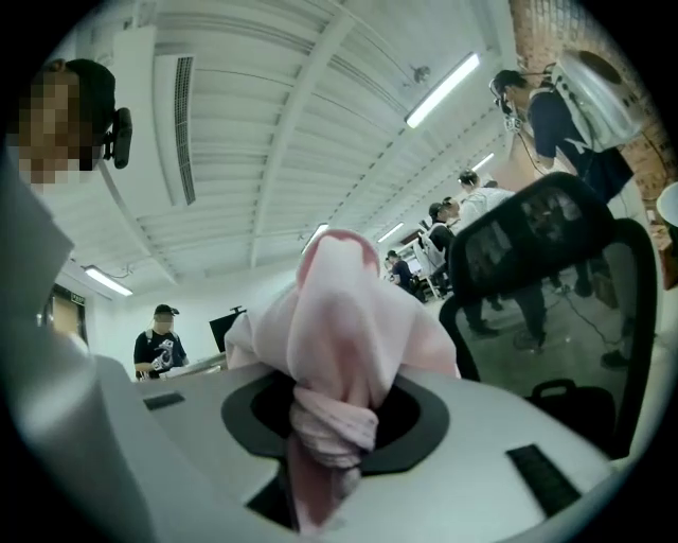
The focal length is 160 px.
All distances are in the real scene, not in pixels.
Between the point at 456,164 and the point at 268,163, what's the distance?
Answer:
about 4.62 m
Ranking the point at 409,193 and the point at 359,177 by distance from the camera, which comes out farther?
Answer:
the point at 409,193
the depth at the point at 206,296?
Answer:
about 2.89 m
